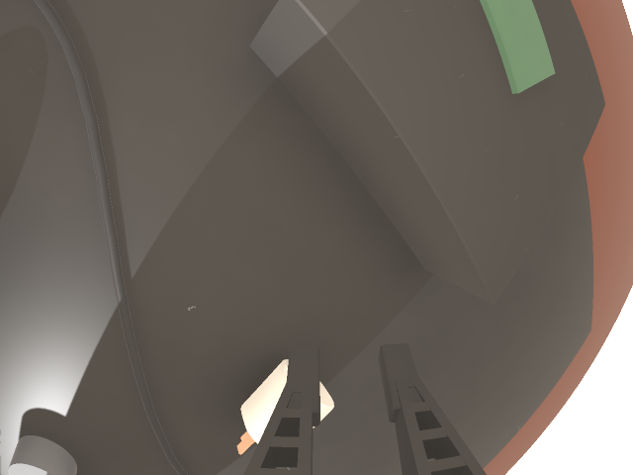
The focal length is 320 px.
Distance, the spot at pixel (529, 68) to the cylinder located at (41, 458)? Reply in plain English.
~33.9cm
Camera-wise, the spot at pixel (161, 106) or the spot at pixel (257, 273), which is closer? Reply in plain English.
Closer: the spot at pixel (161, 106)
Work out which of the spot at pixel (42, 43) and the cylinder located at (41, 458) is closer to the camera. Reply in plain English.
The spot at pixel (42, 43) is nearer.
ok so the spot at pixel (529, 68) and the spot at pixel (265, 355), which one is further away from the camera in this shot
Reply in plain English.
The spot at pixel (265, 355) sits farther back.
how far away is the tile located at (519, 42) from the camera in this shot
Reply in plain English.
Maybe 10.8cm.
